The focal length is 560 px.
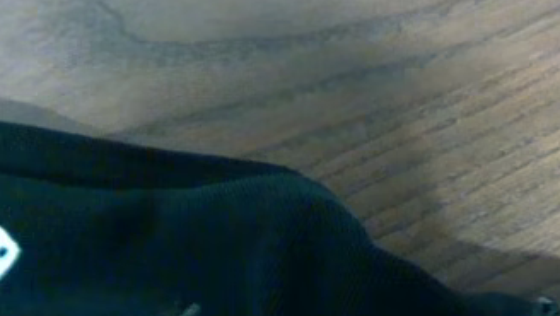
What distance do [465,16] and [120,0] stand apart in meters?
0.091

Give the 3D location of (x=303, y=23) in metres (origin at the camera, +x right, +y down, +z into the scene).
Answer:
(0.006, -0.035, 0.144)

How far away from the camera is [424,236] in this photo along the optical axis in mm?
129

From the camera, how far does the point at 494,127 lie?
13.2 cm

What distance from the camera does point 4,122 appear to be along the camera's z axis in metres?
0.148

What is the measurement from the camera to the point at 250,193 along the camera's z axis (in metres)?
0.119

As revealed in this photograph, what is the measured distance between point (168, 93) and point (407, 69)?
61 millimetres

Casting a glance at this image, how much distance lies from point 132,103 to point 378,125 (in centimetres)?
6.2

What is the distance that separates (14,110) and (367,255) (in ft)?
0.316

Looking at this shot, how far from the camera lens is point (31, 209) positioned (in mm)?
124

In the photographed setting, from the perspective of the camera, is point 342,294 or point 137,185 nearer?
point 342,294

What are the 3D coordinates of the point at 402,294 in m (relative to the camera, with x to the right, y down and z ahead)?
(0.025, 0.027, 0.110)

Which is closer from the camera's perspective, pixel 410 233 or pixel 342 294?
pixel 342 294

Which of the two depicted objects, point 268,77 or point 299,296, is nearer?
point 299,296

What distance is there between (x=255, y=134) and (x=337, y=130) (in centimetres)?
2.0

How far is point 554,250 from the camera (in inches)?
4.91

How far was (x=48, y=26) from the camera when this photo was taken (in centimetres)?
15.3

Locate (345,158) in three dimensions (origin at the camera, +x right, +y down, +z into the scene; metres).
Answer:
(0.016, 0.000, 0.136)

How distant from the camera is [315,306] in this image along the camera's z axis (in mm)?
110

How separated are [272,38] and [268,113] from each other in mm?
20

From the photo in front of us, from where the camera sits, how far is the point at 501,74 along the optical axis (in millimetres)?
135
